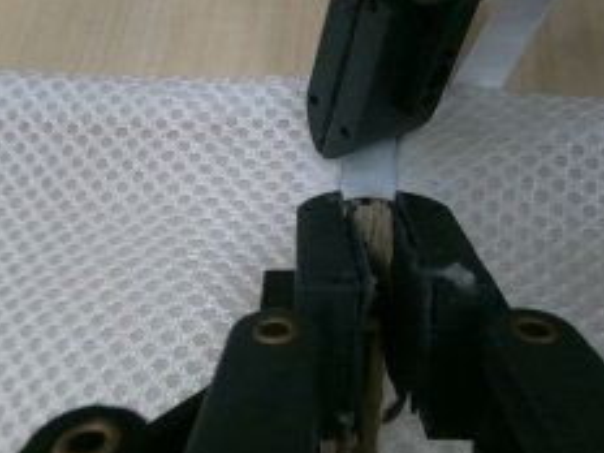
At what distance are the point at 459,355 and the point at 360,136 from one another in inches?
2.11

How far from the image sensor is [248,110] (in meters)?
0.133

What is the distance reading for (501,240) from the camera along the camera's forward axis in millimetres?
112

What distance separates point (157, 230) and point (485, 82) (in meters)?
0.083

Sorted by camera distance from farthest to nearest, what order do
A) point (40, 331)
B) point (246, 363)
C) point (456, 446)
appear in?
point (40, 331), point (456, 446), point (246, 363)

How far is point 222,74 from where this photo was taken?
14.7cm

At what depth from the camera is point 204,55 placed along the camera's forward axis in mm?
150

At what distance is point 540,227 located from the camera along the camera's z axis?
11.1 centimetres

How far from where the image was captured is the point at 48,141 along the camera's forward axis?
0.134m

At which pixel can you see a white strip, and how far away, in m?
[370,167], 0.123 m

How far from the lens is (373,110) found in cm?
10.9

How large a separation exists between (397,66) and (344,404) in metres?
0.060

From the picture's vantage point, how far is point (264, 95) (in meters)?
0.134

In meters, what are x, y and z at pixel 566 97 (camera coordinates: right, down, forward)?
(0.058, -0.028, 0.121)

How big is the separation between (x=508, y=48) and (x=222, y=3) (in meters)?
0.078

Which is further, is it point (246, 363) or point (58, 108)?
point (58, 108)

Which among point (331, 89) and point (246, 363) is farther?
point (331, 89)

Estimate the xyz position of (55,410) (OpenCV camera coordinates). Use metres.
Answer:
(-0.047, 0.035, 0.112)
